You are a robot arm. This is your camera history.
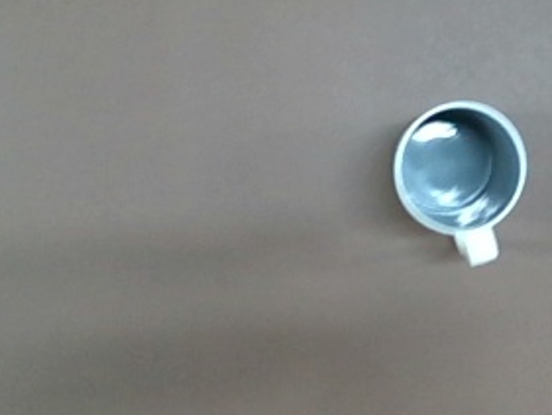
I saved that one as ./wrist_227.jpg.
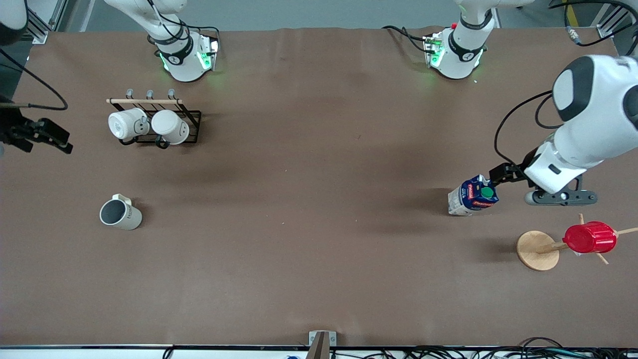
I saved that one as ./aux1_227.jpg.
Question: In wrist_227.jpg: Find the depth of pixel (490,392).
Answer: About 0.574 meters.

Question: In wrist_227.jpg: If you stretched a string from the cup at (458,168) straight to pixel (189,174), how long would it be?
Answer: Around 0.202 meters.

